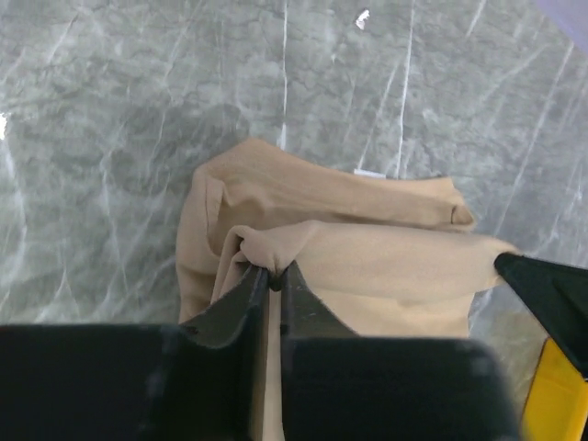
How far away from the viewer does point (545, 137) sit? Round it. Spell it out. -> thirty-seven centimetres
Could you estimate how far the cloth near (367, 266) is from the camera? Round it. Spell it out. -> twenty centimetres
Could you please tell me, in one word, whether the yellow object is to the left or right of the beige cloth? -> Right
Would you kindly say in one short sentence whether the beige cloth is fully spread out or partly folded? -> The beige cloth is partly folded.
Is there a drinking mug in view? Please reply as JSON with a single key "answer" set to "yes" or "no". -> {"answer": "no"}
